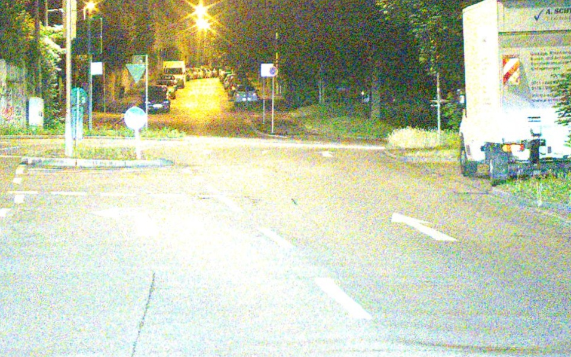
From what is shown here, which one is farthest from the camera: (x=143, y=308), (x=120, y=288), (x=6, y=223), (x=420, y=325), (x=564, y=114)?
(x=564, y=114)

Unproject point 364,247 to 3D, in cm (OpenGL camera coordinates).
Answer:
(78, -67, -2021)

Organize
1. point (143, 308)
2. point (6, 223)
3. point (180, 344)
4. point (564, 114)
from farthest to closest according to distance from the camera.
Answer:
point (564, 114) > point (6, 223) > point (143, 308) > point (180, 344)

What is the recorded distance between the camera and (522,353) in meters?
12.3

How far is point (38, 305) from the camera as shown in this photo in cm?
1454

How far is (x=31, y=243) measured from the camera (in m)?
20.0

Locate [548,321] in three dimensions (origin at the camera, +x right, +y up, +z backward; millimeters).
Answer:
(1797, -970, -14127)

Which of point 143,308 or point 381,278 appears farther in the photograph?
point 381,278

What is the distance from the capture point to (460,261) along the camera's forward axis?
18797 millimetres

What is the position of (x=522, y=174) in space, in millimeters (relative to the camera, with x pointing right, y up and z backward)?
(3824, 68, -33132)

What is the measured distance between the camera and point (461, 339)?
12.8m

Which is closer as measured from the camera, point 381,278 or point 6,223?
point 381,278

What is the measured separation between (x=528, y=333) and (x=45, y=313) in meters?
3.37

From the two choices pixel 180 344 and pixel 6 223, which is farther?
pixel 6 223

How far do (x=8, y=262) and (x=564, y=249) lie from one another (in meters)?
5.86

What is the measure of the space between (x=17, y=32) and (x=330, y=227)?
5277 centimetres

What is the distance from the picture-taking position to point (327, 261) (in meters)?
18.6

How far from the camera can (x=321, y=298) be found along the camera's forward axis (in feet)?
50.4

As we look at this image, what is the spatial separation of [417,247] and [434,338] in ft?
24.2

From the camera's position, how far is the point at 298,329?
44.0 feet

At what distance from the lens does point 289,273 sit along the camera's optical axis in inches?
685

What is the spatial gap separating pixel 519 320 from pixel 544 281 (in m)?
3.10

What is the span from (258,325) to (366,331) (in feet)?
2.62
